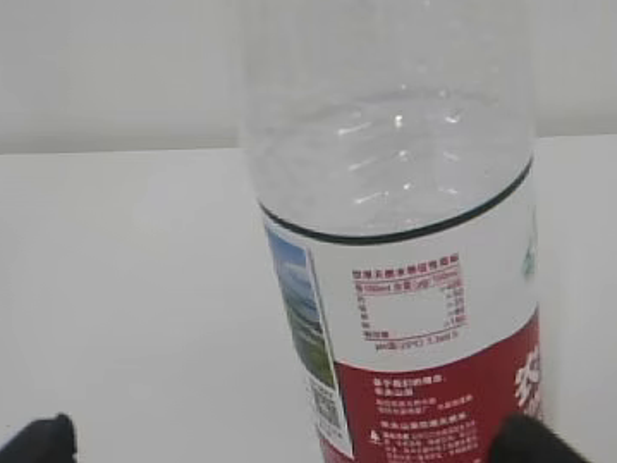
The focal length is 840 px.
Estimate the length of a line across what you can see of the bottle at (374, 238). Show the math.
Real size ≈ 5.8 cm
Opposite edges: (271, 242), (535, 232)
Size in the image = √((535 − 271)² + (242 − 232)²) = 264 px
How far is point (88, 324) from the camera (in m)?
0.376
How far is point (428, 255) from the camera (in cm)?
17.2
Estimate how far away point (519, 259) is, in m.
0.185
